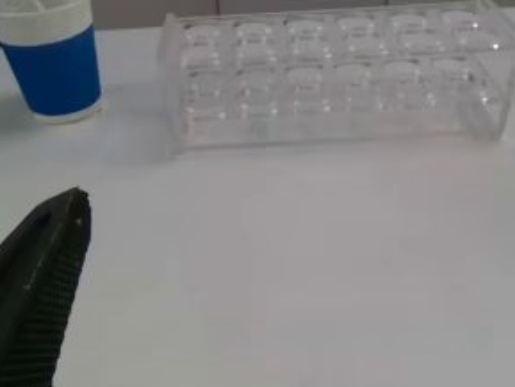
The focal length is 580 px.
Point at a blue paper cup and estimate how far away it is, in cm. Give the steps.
Pixel: (45, 38)
Edge pixels: (13, 68), (93, 34)
Size in pixels = √((93 - 13)² + (68 - 34)²) = 87 px
Actual size ≈ 6.5 cm
Distance = focal length · actual size / size in pixels = 580 · 6.5 / 87 = 43.3 cm
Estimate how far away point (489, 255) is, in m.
0.321
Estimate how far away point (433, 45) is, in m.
0.378
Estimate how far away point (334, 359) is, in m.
0.274
